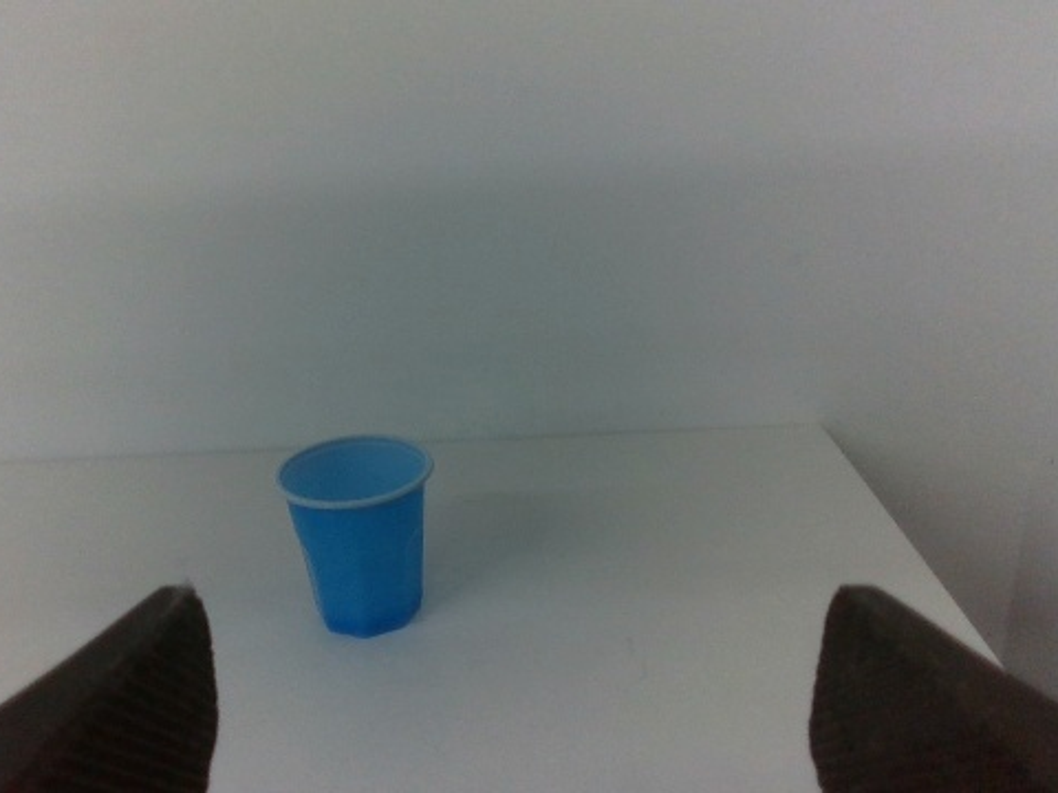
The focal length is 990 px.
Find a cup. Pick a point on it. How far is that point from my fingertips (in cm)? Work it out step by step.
Where the fingertips would meet: pixel (509, 670), depth ≈ 11.9 cm
Cup: pixel (353, 476), depth ≈ 47.2 cm
Forward = object depth − fingertip depth = 47.2 − 11.9 = 35.3 cm
Right of the fingertips ≈ -5.2 cm
Down from the fingertips ≈ 0.4 cm
Distance = √(forward² + right² + down²) = √(35.3² + (-5.2)² + 0.4²) = 35.7 cm
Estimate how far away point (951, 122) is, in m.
0.586
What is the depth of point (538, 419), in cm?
66.3
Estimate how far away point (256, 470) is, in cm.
65.6
